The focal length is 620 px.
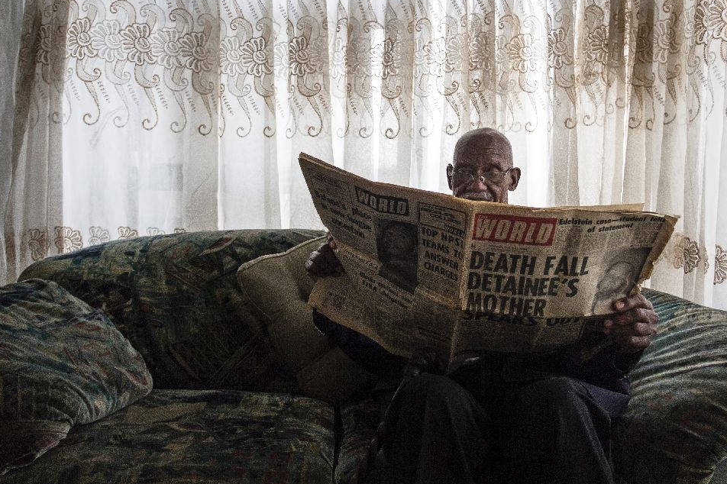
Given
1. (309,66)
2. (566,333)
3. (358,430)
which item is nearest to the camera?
(566,333)

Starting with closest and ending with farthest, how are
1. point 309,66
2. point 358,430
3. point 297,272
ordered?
1. point 358,430
2. point 297,272
3. point 309,66

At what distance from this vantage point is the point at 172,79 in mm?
1917

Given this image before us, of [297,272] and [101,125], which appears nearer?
[297,272]

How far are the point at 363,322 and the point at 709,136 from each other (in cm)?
143

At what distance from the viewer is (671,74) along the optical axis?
75.6 inches

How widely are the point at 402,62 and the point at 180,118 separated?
71 cm

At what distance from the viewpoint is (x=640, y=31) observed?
6.39 ft

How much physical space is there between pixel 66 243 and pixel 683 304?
69.1 inches

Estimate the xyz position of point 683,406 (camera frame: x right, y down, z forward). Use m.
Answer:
(0.55, 0.28, 1.07)

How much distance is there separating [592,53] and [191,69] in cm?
126

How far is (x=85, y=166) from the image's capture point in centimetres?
196

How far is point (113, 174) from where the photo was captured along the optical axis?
1964 millimetres

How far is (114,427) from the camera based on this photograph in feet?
3.91

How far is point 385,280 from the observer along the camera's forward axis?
1.01 m

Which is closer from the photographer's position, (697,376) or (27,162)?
(697,376)

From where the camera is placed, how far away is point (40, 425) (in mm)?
1041

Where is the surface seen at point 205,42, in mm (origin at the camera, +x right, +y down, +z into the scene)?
(-485, -614, 1904)

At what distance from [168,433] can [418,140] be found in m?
1.19

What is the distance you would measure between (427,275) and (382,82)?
112 centimetres

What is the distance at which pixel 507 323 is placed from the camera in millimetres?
950

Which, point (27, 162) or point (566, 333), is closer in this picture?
point (566, 333)

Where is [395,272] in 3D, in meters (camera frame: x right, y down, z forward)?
(0.05, 0.05, 0.99)
